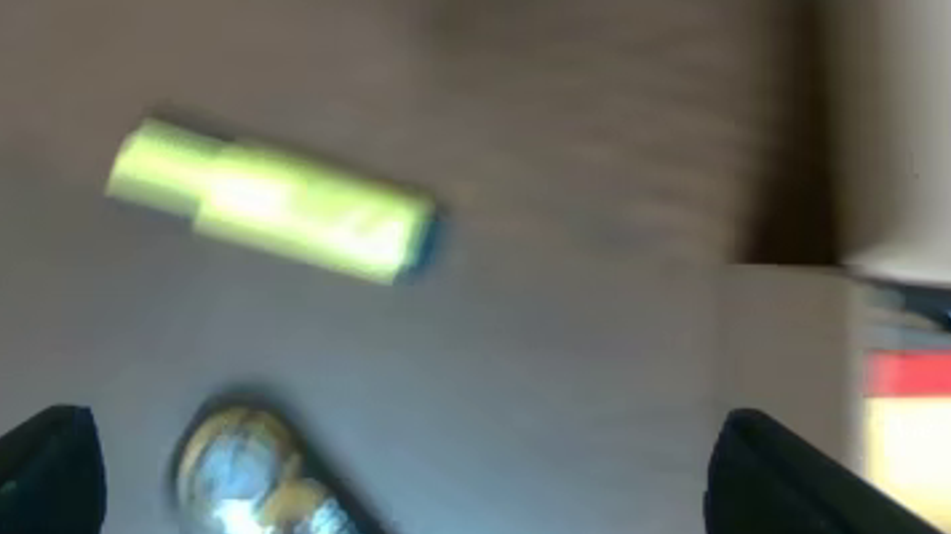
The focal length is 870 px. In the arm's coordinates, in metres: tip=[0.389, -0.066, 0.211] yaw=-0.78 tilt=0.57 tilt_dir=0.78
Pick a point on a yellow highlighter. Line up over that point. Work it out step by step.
Yellow highlighter: pixel (271, 201)
Going straight down, the gripper lands at: (392, 309)
Offset right in the image: about -0.044 m
Offset up in the image: about 0.039 m
Image right, in the arm's axes = (cos(yaw), sin(yaw)) = (cos(-0.78), sin(-0.78)) = (0.711, -0.703)
Image up, in the arm's axes = (-sin(yaw), cos(yaw)) = (0.703, 0.711)
Move = offset right * image right + offset up * image up = -0.044 * (0.711, -0.703) + 0.039 * (0.703, 0.711) = (-0.004, 0.059) m
Target = tip + move = (0.389, -0.066) + (-0.004, 0.059) = (0.385, -0.007) m
Distance to move = sqrt((-0.004)^2 + 0.059^2) = 0.059 m
Lined up before the move (within 0.02 m)? 0.059 >= 0.02, so no
